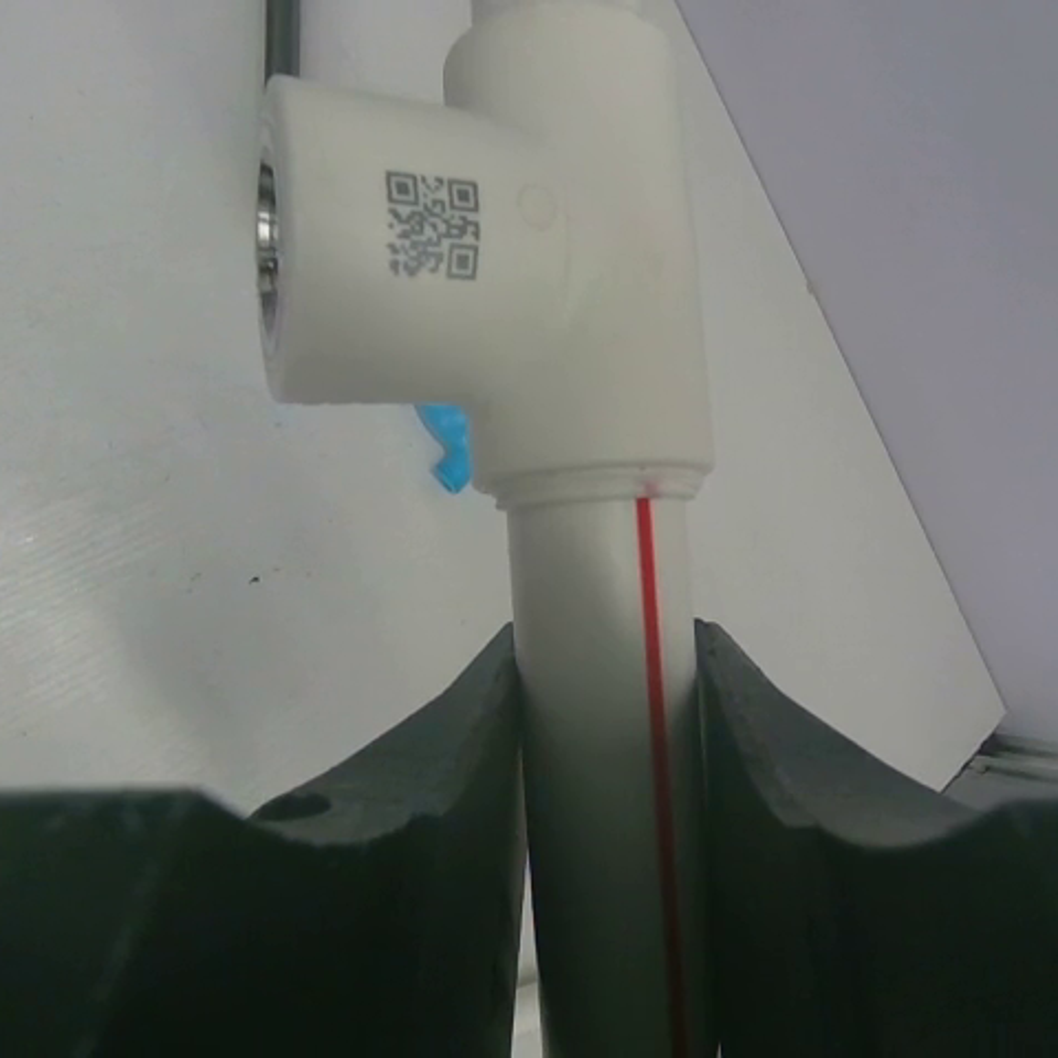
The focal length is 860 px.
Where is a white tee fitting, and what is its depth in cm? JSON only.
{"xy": [479, 252], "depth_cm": 9.3}
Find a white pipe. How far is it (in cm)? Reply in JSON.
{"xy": [602, 605], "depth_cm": 10.8}
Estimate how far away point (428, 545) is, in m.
0.50
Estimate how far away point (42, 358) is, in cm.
41.0
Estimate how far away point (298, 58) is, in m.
0.47
